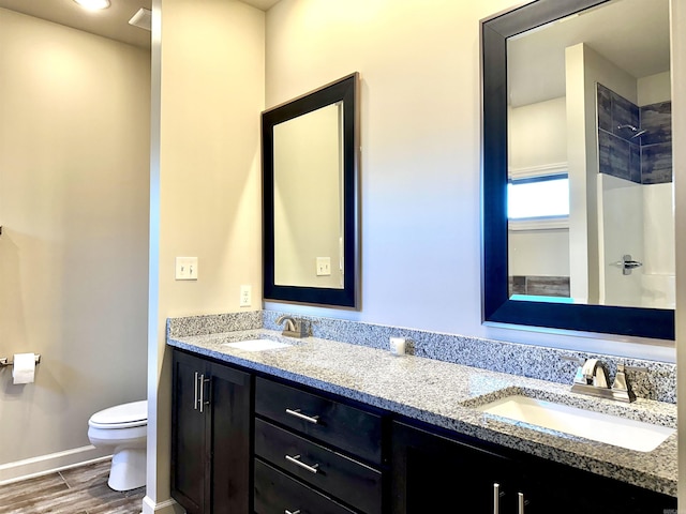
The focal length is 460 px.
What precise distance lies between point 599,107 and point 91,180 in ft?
9.25

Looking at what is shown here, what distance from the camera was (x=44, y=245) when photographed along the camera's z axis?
273 cm

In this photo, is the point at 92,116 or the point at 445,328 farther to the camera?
the point at 92,116

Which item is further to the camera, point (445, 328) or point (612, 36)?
point (445, 328)

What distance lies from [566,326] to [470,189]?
567mm

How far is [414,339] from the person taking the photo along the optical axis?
1.80 m

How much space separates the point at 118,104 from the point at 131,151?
31 centimetres

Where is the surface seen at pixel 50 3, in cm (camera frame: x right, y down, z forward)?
(-162, -141, 256)

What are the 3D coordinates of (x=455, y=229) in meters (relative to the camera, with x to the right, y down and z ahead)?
(0.41, -0.10, 1.70)

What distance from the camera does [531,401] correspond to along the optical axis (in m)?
1.32

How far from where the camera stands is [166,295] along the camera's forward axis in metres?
2.25

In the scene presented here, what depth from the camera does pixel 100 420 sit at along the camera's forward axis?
96.5 inches

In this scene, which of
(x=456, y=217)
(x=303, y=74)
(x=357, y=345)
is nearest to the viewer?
(x=456, y=217)

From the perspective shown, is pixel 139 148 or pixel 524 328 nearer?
pixel 524 328

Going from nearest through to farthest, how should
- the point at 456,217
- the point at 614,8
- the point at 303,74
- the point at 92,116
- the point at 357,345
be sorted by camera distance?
the point at 614,8
the point at 456,217
the point at 357,345
the point at 303,74
the point at 92,116

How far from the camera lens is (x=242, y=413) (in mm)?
1779

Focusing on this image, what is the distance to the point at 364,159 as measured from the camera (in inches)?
81.0

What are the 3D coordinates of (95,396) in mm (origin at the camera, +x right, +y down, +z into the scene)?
(-1556, 881, 2904)

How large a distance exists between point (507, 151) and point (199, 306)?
1.64m

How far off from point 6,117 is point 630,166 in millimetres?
3078

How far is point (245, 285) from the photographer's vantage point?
2.55 metres

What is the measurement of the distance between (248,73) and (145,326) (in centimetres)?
178

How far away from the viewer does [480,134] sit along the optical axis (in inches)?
63.5
